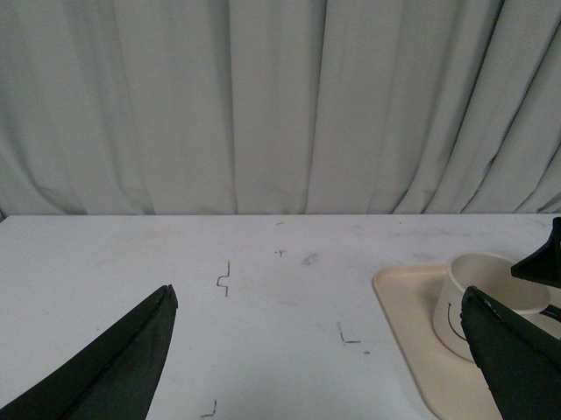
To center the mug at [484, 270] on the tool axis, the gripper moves 22.3 centimetres right and 18.2 centimetres down.
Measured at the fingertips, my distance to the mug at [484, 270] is 37.0 centimetres.
